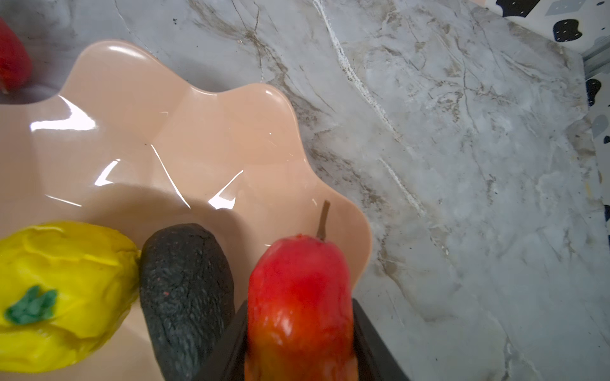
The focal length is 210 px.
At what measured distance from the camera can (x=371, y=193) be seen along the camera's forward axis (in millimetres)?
207

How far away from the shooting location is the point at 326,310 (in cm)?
7.1

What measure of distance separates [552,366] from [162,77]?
39.6 cm

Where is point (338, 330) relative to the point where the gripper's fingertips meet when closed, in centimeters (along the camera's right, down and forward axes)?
(1.4, -0.6, -2.3)

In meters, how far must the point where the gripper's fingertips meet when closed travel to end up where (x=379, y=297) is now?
0.12

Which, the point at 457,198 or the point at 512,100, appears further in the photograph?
the point at 512,100

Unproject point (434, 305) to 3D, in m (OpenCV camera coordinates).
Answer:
(0.121, 0.099, 0.192)

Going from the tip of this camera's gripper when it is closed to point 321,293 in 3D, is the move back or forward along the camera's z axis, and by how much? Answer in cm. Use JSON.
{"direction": "back", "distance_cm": 2.2}

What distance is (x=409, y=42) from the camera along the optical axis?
0.27 meters

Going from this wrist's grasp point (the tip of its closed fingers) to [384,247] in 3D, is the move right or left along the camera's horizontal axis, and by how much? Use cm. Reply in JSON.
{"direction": "right", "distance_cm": 7.8}

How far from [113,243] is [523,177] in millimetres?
385

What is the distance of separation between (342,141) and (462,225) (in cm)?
14.6

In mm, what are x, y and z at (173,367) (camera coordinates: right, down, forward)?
(-64, 85, 107)

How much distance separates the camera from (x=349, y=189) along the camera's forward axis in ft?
0.67

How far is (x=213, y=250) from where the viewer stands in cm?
13.0

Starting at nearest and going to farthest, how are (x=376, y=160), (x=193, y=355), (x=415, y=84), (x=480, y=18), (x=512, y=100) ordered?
(x=193, y=355) < (x=376, y=160) < (x=415, y=84) < (x=512, y=100) < (x=480, y=18)

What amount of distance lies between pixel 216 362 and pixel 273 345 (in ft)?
0.06

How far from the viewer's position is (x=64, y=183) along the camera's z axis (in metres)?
0.14

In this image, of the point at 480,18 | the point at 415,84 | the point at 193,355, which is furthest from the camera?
the point at 480,18

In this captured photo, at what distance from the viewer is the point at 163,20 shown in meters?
0.21

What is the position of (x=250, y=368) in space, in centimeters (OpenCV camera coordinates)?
(-1.7, 5.7, 7.2)

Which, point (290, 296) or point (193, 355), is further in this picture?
point (193, 355)

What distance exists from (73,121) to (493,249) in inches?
14.18

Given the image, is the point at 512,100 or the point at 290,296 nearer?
the point at 290,296

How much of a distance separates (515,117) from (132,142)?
409mm

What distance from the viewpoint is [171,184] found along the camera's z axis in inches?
6.38

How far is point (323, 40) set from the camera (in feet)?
0.79
